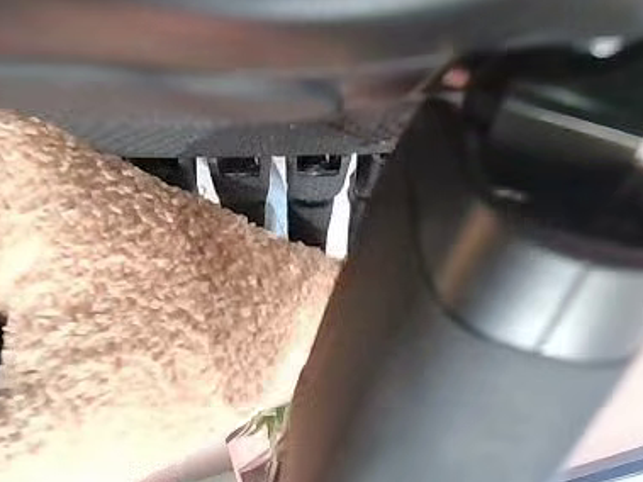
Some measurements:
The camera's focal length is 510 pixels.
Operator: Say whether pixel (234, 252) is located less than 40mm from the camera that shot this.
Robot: no
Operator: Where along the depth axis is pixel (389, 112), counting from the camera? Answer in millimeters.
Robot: 72mm
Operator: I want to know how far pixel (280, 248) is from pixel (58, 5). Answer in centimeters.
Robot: 6.9cm
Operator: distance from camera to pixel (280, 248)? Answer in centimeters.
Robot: 11.3cm
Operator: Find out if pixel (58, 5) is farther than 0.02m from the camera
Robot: yes
